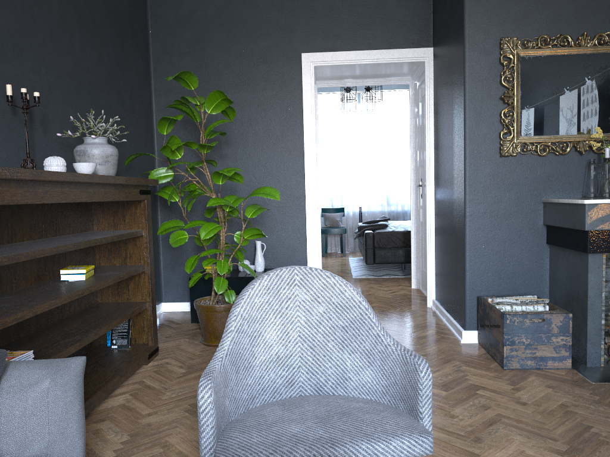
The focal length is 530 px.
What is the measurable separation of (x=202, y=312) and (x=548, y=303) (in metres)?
2.27

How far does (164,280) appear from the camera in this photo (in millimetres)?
4892

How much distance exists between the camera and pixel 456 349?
3.47m

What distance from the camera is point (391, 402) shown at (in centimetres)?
159

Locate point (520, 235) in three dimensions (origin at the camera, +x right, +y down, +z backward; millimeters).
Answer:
(1455, -7, -3558)

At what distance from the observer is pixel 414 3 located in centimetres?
457

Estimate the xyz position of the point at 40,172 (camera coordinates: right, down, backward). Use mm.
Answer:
(-1042, -255, -2079)

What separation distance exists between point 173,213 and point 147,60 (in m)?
1.36

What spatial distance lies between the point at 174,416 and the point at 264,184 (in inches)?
103

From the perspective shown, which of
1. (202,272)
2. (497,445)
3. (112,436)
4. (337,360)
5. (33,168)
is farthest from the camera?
(202,272)

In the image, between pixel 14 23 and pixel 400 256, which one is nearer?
pixel 14 23

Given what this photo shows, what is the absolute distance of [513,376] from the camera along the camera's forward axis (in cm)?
294

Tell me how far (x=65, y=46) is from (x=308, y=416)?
2.83m

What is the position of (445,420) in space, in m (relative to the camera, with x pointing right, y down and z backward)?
(0.64, 0.84, -2.40)

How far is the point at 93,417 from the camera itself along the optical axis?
255 centimetres

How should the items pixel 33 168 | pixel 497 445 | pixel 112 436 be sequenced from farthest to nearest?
pixel 33 168
pixel 112 436
pixel 497 445

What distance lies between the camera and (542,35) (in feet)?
11.2

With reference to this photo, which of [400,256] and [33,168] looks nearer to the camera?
[33,168]

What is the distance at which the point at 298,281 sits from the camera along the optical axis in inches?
66.8

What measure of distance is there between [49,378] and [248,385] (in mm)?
545

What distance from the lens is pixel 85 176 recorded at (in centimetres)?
246

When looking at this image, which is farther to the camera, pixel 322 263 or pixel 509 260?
pixel 322 263

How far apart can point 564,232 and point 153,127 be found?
3469mm
